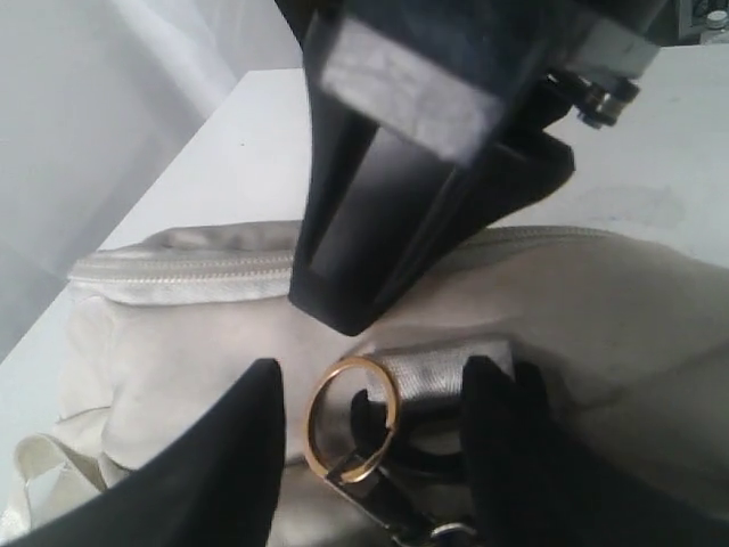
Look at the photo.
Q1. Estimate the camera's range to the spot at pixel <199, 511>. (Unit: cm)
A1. 7.8cm

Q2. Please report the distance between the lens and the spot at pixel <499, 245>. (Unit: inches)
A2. 5.6in

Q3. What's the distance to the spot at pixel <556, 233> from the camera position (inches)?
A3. 5.6in

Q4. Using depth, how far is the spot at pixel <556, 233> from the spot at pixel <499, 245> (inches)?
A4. 0.6in

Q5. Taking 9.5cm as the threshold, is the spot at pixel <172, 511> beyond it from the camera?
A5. no

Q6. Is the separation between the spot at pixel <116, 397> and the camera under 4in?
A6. no

